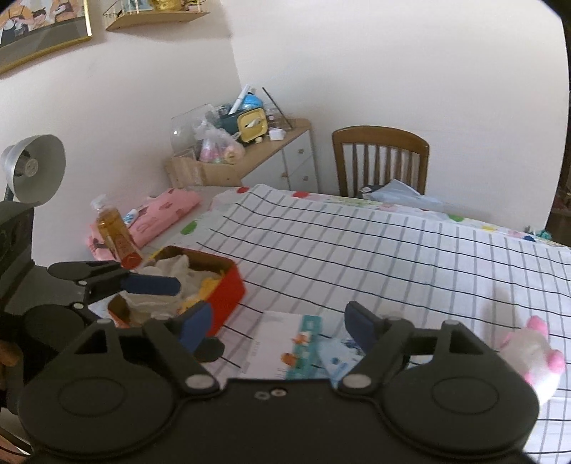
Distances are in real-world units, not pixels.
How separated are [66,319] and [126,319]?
328 mm

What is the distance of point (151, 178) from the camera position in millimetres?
894

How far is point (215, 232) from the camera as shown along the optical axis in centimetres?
59.6

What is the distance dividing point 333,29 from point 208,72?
1.933 feet

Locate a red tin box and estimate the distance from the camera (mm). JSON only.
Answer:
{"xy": [231, 285], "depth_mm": 405}

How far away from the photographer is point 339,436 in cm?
4.0

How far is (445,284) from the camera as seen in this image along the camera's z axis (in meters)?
0.363

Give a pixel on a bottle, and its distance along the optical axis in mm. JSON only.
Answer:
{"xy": [114, 232], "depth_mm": 506}

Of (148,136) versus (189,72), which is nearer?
(148,136)

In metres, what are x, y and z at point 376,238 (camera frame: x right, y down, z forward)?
(0.186, -0.009, 0.483)

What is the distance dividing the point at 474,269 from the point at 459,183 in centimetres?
85.8

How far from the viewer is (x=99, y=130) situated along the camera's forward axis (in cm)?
66.3

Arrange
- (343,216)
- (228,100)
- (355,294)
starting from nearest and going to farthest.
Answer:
(355,294) < (343,216) < (228,100)

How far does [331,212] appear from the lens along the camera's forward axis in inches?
22.83

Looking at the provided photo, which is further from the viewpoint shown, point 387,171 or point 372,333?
point 387,171

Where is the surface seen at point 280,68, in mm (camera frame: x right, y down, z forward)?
(8, -834, 1072)

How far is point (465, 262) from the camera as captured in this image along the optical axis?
1.262ft

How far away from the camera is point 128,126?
754 mm

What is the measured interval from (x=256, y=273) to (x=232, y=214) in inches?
8.35

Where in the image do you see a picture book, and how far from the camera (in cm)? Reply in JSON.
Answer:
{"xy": [286, 342], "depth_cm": 32.6}
